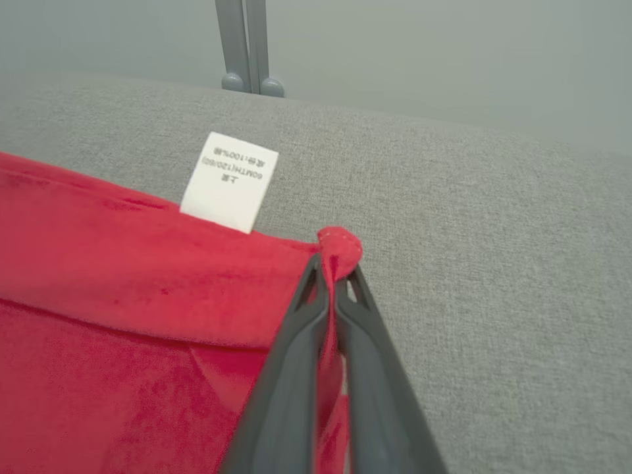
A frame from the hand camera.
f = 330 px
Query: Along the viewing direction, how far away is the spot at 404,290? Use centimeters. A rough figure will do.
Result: 16 centimeters
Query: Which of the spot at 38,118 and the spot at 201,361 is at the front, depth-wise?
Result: The spot at 201,361
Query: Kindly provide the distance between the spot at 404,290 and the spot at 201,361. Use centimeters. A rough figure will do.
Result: 10 centimeters
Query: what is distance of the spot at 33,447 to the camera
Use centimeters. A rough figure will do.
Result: 11 centimeters
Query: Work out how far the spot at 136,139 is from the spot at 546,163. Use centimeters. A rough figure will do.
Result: 30 centimeters
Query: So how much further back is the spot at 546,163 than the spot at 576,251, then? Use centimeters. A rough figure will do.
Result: 6 centimeters
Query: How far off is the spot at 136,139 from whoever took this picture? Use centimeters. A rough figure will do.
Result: 22 centimeters
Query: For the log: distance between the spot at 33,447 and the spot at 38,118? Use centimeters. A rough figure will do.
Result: 22 centimeters
